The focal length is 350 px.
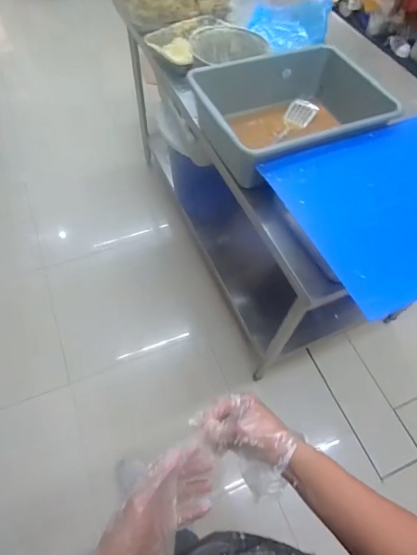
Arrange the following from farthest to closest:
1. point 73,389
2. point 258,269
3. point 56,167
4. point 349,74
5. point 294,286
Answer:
point 56,167 > point 73,389 > point 258,269 > point 349,74 > point 294,286

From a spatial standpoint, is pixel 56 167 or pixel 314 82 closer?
pixel 314 82

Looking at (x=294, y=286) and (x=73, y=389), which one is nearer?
(x=294, y=286)

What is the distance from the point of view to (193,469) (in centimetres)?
43.1

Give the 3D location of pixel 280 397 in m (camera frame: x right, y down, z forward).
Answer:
(0.312, 0.522, 1.528)

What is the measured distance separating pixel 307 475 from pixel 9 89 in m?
2.58

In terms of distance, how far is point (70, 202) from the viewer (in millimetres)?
2376

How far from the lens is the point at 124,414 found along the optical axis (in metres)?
1.60

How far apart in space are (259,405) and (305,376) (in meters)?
1.11

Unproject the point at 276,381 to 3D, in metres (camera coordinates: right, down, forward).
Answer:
(0.297, 0.455, 1.549)

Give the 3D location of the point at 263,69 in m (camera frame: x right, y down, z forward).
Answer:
(0.151, -0.573, 0.973)

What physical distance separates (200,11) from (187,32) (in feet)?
0.28

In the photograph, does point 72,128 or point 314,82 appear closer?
point 314,82

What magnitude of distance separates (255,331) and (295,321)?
0.43 metres

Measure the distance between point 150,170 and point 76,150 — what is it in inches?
24.22

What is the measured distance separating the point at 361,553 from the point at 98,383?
1.40 metres

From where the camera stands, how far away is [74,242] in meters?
2.38

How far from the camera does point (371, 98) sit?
0.95 m

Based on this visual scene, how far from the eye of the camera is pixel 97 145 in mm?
2414

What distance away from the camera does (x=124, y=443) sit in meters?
1.57

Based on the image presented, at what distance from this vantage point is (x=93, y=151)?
2.41 meters

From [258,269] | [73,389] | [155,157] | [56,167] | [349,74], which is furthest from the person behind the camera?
[56,167]

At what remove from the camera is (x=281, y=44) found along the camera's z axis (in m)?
1.20
